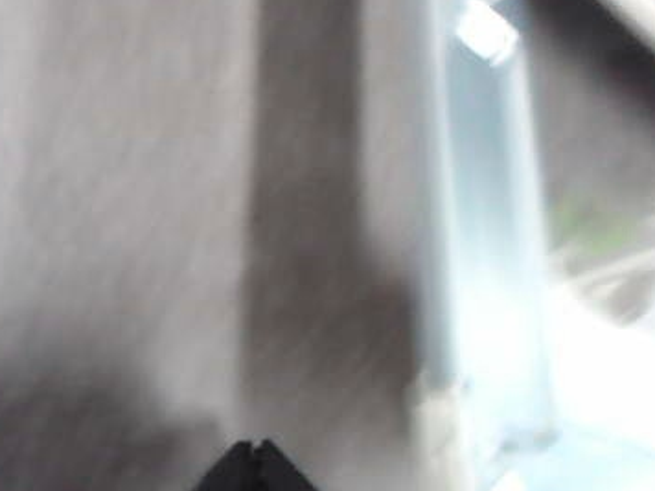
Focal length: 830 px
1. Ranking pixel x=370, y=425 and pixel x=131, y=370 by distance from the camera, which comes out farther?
Pixel x=370, y=425.
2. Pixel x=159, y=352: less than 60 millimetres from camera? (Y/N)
N.
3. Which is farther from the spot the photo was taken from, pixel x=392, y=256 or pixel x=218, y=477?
Pixel x=392, y=256.
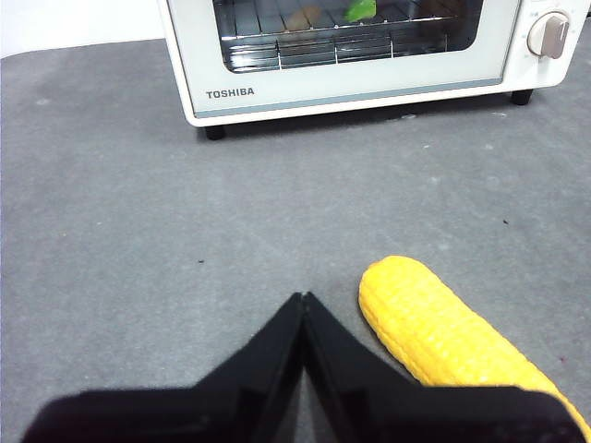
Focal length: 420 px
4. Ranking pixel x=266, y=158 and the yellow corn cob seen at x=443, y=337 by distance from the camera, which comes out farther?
Pixel x=266, y=158.
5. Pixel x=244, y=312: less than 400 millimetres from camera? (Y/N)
Y.
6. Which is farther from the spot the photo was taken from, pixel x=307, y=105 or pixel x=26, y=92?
Pixel x=26, y=92.
